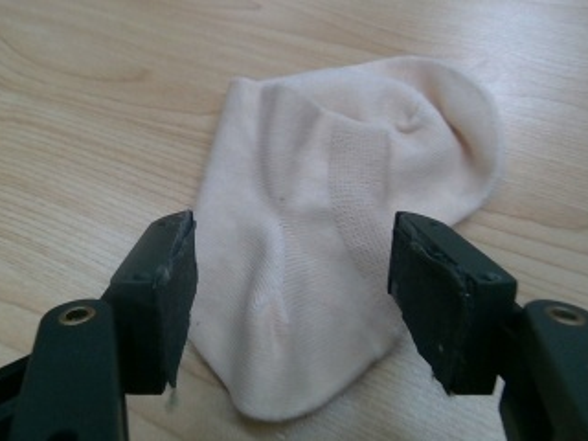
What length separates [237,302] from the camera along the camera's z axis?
0.369 ft

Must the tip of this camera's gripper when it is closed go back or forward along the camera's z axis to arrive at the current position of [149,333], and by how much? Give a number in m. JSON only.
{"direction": "back", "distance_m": 0.046}

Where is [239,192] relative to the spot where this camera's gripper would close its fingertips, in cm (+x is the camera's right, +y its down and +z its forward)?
(-1.7, -1.5, 1.3)

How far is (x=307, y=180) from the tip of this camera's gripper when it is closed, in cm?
2.3

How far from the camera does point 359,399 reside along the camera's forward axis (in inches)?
4.27

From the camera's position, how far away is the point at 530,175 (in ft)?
0.483

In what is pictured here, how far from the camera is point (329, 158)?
130 millimetres

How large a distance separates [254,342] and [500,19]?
185 mm

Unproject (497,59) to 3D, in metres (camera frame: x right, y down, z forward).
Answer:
(0.086, -0.069, 0.177)

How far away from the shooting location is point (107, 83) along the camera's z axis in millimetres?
165

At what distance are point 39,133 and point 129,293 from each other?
0.122m

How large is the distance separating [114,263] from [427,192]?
0.354 feet

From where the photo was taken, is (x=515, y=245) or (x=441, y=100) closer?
(x=515, y=245)

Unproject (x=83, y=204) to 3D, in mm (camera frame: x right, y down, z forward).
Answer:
(-74, -6, 135)

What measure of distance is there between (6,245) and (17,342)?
35mm

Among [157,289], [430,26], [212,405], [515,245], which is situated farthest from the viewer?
[430,26]

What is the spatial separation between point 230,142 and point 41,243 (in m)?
0.072

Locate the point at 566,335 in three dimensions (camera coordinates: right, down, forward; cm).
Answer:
(4.1, 1.7, 6.4)

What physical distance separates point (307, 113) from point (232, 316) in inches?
2.75

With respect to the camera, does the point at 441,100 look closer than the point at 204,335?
No

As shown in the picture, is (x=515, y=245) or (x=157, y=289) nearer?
(x=157, y=289)

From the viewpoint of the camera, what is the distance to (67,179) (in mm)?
140

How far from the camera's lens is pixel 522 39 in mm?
184

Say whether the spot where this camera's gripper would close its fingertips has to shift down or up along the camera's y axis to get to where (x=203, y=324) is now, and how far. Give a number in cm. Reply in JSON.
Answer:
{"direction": "down", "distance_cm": 2.4}

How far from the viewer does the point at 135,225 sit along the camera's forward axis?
5.19 inches

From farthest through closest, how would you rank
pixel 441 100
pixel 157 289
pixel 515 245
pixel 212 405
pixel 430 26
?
pixel 430 26, pixel 441 100, pixel 515 245, pixel 212 405, pixel 157 289

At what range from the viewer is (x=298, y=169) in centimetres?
12.7
